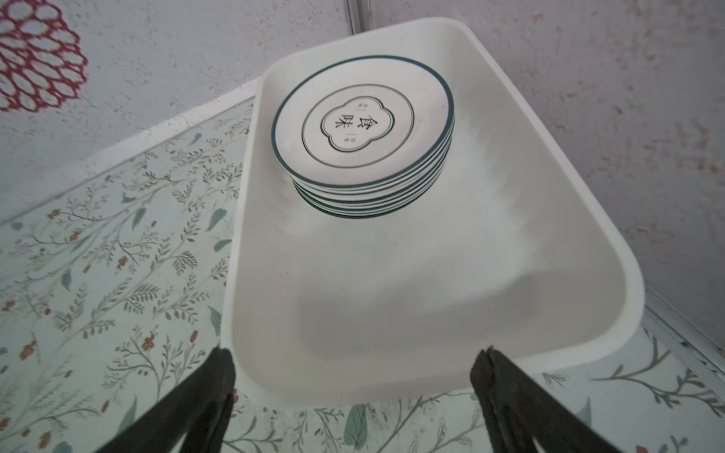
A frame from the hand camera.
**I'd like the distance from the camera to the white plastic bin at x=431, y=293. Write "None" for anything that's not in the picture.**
Approximately 221mm.

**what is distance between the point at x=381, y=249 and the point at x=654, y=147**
Approximately 221mm.

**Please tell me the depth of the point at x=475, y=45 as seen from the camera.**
Approximately 264mm.

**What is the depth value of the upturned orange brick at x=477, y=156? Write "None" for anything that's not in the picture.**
None

